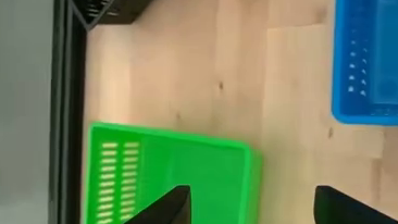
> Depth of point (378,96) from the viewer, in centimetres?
24.3
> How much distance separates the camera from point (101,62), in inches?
15.8
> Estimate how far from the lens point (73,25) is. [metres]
0.412
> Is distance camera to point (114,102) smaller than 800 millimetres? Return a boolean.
true
